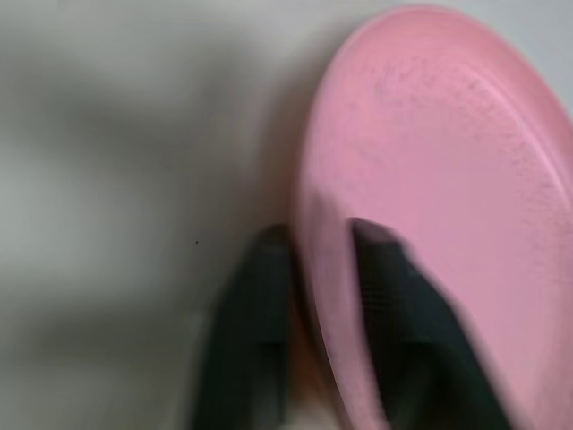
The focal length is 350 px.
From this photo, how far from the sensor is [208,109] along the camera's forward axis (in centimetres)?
10.7

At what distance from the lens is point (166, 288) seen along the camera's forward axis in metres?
0.090

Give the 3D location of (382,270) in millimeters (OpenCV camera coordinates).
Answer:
(21, 12, 75)

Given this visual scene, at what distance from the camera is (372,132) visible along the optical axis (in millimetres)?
135

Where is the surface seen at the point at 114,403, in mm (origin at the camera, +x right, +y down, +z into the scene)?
(-38, 42, 78)

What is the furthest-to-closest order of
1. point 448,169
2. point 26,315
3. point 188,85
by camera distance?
point 448,169
point 188,85
point 26,315

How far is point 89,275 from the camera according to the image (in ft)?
0.273

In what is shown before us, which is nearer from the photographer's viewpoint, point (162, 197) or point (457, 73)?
point (162, 197)

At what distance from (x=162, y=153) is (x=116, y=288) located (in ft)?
0.123

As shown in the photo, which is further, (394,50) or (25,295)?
(394,50)

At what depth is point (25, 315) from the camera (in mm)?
75

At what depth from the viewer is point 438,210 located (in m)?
0.148

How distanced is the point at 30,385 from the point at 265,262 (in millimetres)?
55

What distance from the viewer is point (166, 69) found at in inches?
4.08

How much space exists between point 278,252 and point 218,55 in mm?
72

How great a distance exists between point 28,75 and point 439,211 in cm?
14.7

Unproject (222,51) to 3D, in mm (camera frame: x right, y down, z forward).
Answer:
(-19, -53, 114)

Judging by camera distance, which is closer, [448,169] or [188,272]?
[188,272]

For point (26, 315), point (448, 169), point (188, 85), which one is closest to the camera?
point (26, 315)

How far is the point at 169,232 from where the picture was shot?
9.4 cm

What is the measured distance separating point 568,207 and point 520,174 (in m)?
0.040

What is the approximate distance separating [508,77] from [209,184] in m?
0.178

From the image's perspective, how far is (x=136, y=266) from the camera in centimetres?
8.8
